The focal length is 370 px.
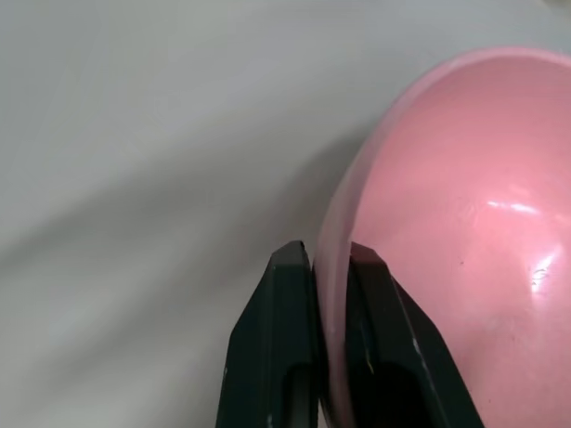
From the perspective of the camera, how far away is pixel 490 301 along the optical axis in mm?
133

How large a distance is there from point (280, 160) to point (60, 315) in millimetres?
101

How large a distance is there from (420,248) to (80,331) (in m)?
0.114

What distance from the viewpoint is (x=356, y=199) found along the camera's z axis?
0.070 m

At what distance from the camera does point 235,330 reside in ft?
0.210

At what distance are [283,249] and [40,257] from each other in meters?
0.089

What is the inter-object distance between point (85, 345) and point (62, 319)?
0.011 meters

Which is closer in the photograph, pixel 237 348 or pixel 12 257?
pixel 237 348

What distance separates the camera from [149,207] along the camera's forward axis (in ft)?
0.445

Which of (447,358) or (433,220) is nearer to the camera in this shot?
(447,358)

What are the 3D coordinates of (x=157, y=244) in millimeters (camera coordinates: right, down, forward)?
(-46, 11, 131)

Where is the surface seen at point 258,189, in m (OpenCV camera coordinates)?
(-0.011, -0.010, 0.152)

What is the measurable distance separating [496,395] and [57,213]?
16.3 centimetres

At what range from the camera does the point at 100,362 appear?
0.363 ft

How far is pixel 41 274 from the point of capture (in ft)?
0.381

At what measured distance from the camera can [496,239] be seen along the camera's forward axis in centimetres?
13.5

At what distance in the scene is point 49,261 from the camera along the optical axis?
0.118 metres

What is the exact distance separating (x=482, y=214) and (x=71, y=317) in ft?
0.474

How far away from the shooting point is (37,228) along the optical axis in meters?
0.121

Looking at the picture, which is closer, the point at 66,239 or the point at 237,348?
the point at 237,348

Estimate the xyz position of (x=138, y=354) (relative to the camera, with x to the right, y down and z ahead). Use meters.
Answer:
(-0.046, 0.044, 0.114)
